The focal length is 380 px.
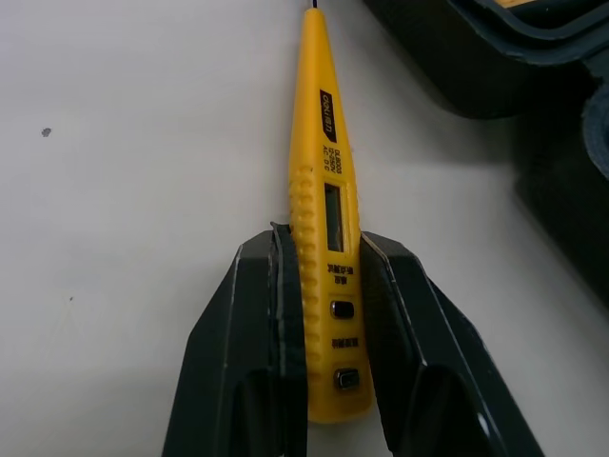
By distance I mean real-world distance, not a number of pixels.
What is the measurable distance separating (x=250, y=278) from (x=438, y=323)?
3.4 cm

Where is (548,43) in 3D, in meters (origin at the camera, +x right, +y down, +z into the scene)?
(0.058, -0.044, 0.088)

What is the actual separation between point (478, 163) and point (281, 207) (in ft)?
0.20

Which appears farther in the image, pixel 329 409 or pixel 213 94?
pixel 213 94

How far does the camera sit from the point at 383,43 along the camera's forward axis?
4.91 inches

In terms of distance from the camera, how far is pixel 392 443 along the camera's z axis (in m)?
0.07

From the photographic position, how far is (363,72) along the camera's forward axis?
0.12 meters

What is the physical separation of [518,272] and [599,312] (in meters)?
0.02

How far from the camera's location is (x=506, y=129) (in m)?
0.11

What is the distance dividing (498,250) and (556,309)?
0.02 metres

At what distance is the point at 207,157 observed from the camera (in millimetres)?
108

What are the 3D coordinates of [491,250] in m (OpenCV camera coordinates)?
(0.051, 0.006, 0.102)

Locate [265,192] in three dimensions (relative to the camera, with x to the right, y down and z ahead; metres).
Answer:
(-0.011, -0.009, 0.100)

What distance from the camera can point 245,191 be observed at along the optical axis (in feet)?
0.34

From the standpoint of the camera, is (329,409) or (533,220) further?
(533,220)

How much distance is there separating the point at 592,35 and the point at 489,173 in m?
0.04

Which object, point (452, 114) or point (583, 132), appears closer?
point (583, 132)

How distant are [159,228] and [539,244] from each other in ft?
0.35

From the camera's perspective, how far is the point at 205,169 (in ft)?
0.35

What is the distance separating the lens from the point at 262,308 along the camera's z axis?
0.210 ft

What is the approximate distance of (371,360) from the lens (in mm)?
79
